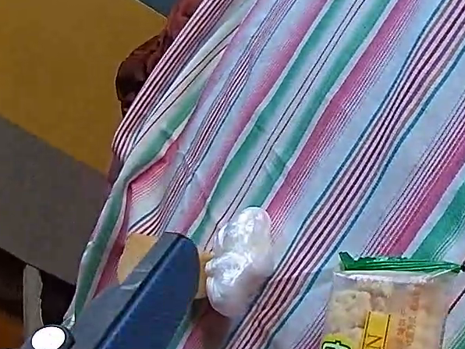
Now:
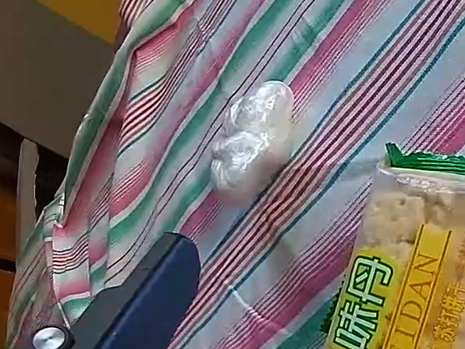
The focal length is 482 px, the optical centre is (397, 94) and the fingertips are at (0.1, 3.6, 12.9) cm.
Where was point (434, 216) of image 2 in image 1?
[378, 305]
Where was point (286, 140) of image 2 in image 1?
[266, 256]
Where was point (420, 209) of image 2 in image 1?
[367, 301]
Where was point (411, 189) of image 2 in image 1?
[359, 286]
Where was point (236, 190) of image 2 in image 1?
[229, 300]
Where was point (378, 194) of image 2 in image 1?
[336, 293]
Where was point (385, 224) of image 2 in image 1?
[342, 315]
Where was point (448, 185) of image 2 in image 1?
[387, 279]
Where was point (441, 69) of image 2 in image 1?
[385, 185]
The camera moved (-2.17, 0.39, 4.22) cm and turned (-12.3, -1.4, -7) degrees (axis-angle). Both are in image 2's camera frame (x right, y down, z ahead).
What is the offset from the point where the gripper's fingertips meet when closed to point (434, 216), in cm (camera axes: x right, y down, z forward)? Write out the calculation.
In image 1: (378, 305)
Lens distortion: too large to triangulate
Depth by eye ≈ 14.0 cm
Right of the camera = (x - centre x) × depth / focal length = (434 - 397) × 14.0 / 482 = 1.1 cm
Down from the camera = (y - centre y) × depth / focal length = (216 - 94) × 14.0 / 482 = 3.5 cm
Offset = (right, down, depth) - fingertips = (1.1, 3.5, 14.0) - (0.1, 3.6, 12.9) = (1.0, -0.1, 1.1) cm
Between the fingers? maybe
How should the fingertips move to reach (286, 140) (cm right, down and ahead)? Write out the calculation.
In image 1: (266, 256)
Lens distortion: too large to triangulate
Depth by eye ≈ 23.7 cm
Right of the camera = (x - centre x) × depth / focal length = (286 - 397) × 23.7 / 482 = -5.5 cm
Down from the camera = (y - centre y) × depth / focal length = (140 - 94) × 23.7 / 482 = 2.3 cm
Offset = (right, down, depth) - fingertips = (-5.5, 2.3, 23.7) - (0.1, 3.6, 12.9) = (-5.6, -1.3, 10.8) cm
Between the fingers? no
